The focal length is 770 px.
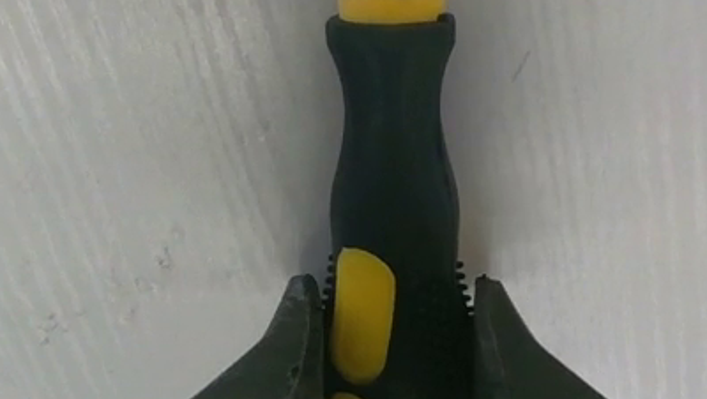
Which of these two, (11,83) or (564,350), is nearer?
(11,83)

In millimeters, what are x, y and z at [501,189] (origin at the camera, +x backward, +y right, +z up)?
(-143, 28, 2)

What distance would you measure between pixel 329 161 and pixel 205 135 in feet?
0.075

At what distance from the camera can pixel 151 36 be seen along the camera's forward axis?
5.26 inches

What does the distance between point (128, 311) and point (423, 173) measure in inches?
2.94

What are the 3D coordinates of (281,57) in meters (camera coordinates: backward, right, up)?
(-0.134, -0.012, 0.025)

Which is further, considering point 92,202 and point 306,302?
point 92,202

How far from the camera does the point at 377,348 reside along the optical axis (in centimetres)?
12.6

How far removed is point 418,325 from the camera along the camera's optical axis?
126mm

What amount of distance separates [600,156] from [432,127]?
3.9cm

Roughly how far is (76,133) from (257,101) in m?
0.034

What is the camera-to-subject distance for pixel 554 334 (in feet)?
0.519

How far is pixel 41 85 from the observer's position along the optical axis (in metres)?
0.139

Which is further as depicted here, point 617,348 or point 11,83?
point 617,348

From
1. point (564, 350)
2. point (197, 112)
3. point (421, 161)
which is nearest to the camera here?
point (421, 161)

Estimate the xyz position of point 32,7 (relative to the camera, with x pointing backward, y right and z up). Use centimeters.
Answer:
(-13.2, -5.4, 3.2)

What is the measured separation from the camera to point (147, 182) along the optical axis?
146 millimetres

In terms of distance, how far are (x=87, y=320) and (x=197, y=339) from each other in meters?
0.022

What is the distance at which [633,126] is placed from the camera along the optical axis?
13.7 centimetres

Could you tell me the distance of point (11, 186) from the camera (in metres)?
0.148

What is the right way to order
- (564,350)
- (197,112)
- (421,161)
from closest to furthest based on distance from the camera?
(421,161), (197,112), (564,350)

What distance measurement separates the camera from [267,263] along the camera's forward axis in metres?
0.153

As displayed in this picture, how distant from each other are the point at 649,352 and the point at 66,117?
12.6 centimetres
